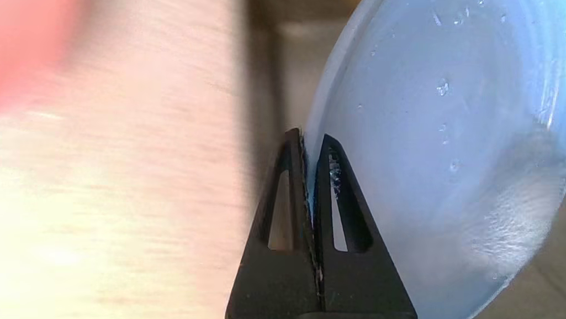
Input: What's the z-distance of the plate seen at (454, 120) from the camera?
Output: Maybe 186 mm.
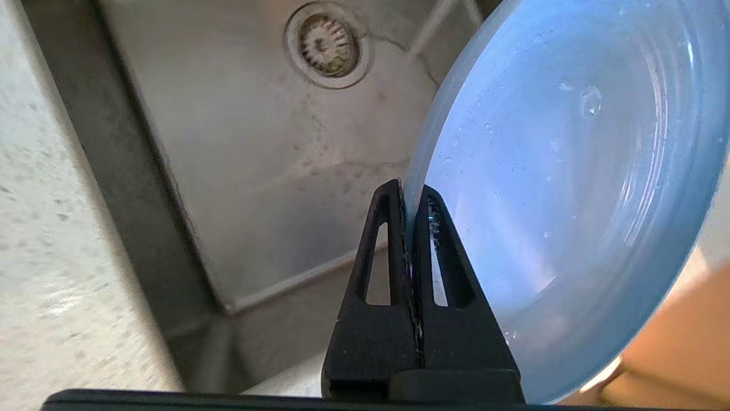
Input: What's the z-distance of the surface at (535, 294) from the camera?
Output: Maybe 201 mm.
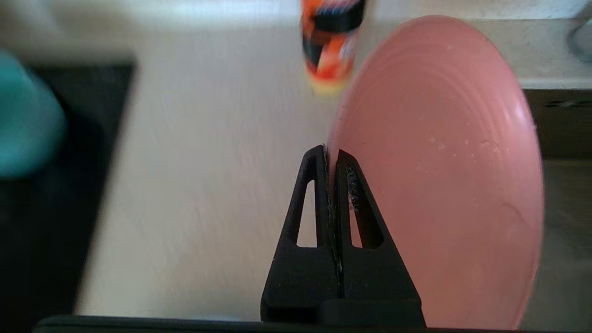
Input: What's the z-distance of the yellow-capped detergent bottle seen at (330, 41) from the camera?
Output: Maybe 273 mm.
